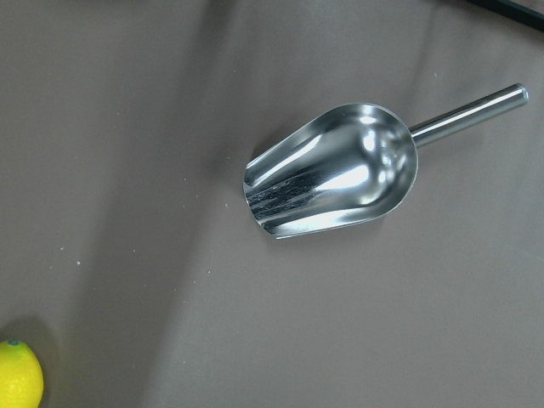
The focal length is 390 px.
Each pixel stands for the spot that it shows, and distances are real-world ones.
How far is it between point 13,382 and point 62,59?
27.4 centimetres

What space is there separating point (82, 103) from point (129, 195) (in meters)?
0.09

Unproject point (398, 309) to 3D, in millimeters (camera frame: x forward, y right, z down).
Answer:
(365, 116, 99)

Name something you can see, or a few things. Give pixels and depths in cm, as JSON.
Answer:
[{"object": "metal scoop", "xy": [340, 183], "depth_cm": 34.1}]

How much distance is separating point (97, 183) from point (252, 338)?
19.9 cm

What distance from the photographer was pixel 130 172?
1.158 feet

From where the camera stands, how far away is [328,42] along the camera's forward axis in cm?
35.2

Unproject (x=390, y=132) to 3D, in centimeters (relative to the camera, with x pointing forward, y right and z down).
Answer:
(32.4, 9.7, -5.8)

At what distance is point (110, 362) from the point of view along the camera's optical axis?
361mm

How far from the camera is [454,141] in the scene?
1.177 feet

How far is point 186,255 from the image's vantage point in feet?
1.17

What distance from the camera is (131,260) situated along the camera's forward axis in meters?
0.36

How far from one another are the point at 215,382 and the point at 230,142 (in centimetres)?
22.2

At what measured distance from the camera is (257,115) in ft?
1.16

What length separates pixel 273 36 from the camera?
35.1cm
